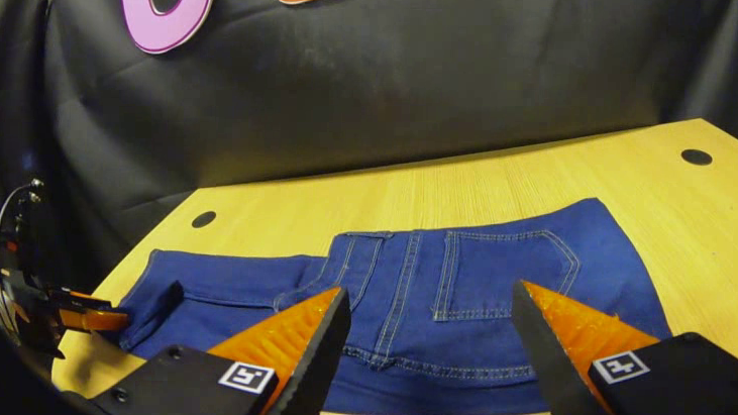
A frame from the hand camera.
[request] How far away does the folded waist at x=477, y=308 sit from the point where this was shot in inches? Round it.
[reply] 11 inches.
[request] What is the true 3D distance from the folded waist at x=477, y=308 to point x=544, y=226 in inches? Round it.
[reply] 5 inches.
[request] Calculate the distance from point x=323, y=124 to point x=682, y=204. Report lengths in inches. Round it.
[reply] 22 inches.
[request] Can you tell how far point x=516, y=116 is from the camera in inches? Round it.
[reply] 18 inches.
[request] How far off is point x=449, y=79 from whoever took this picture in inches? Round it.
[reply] 17 inches.
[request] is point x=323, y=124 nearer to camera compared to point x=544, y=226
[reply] No.
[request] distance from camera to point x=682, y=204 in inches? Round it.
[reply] 10 inches.
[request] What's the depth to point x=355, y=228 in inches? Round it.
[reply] 18 inches.
